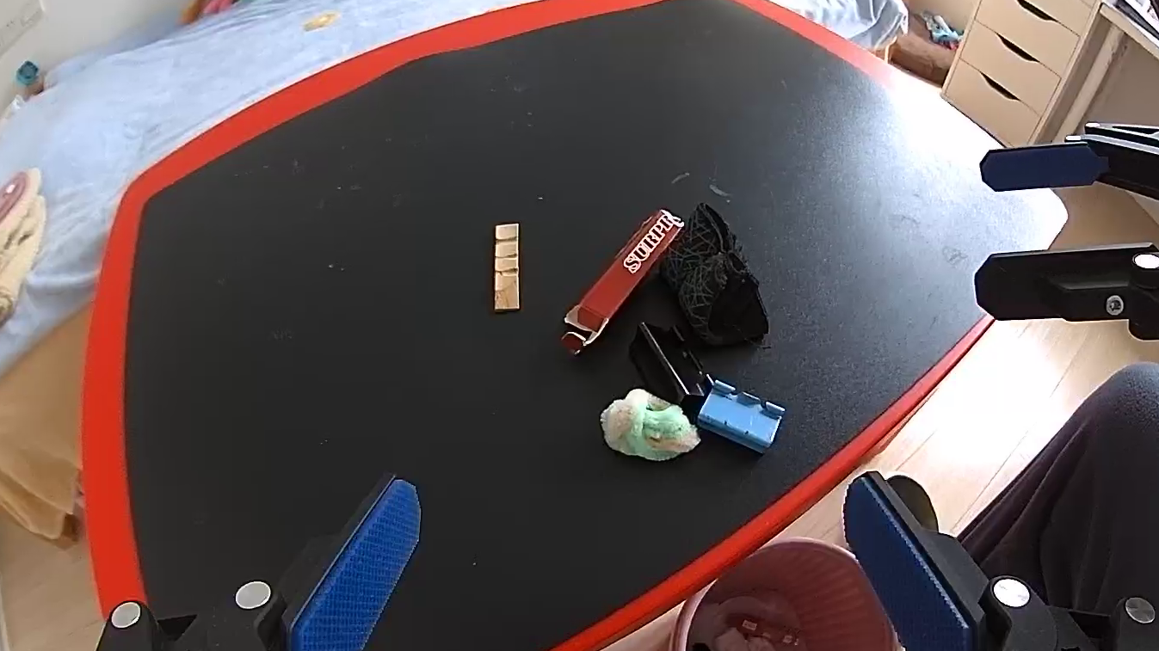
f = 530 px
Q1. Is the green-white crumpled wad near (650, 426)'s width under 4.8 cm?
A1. Yep.

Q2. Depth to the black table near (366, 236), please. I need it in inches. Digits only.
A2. 10.9

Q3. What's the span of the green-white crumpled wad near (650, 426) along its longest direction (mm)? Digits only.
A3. 38

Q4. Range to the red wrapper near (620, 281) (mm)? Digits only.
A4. 245

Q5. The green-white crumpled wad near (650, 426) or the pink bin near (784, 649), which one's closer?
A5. green-white crumpled wad

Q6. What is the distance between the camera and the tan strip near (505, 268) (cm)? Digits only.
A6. 26.1

